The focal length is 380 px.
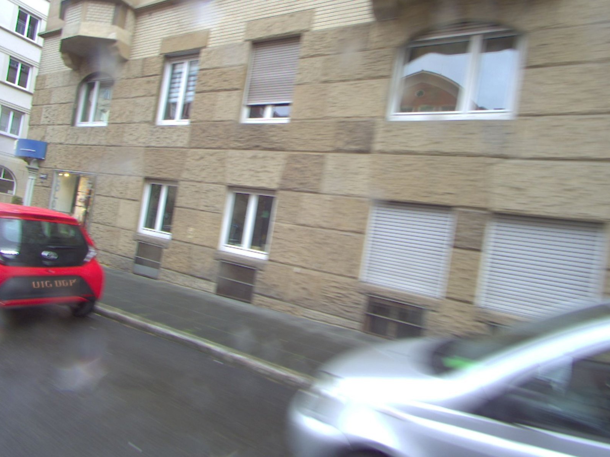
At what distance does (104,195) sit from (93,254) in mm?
6009

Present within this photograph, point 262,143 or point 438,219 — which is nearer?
point 438,219

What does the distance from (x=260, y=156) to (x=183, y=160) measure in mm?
2328

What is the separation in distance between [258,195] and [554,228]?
530cm

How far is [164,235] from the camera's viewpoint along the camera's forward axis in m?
9.44

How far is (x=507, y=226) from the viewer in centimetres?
562

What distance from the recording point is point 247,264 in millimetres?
7789

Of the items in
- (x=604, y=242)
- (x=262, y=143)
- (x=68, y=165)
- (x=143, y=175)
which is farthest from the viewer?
(x=68, y=165)

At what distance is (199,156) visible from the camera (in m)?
8.82

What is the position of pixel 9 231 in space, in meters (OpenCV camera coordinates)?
(-3.56, 0.04, 4.53)

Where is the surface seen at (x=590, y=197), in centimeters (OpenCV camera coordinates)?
(381, -39, 504)

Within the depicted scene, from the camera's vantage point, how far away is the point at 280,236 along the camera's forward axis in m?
7.43

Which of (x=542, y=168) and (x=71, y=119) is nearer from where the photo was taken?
(x=542, y=168)

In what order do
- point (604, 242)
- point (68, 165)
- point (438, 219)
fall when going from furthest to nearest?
1. point (68, 165)
2. point (438, 219)
3. point (604, 242)

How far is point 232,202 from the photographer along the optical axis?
8.45 m

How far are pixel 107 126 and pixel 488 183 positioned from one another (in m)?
10.1

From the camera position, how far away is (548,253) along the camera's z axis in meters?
5.30

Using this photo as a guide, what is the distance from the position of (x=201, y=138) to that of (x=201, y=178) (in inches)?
36.6

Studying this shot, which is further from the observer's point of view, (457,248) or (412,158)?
(412,158)

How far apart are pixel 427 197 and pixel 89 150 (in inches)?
393

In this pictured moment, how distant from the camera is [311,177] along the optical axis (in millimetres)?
7229

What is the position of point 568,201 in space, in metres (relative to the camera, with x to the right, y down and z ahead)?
(3.59, -0.35, 5.14)

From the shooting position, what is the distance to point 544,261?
5.33 metres
